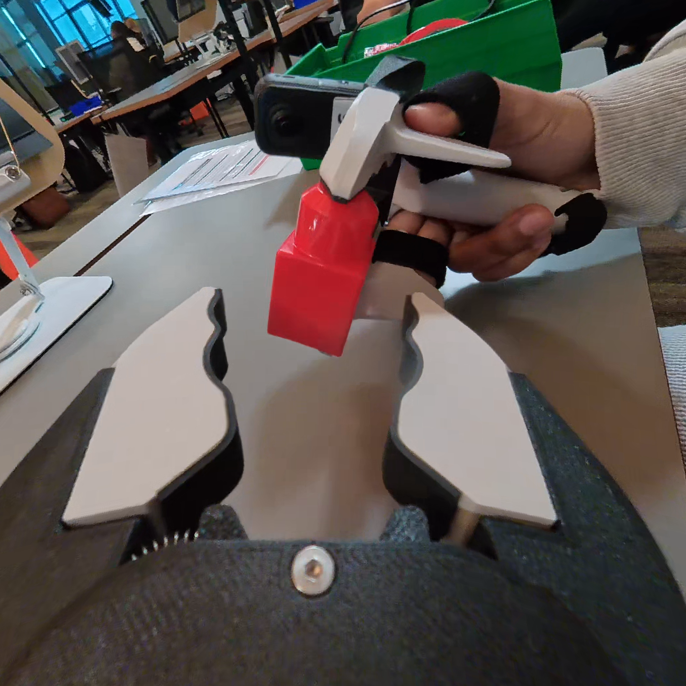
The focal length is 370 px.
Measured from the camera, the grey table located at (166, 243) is 0.45 meters away.
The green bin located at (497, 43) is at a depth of 0.32 meters.
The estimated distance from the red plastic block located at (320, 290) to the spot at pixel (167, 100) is 2.60 meters.
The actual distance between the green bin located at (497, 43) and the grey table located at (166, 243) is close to 0.41 meters.
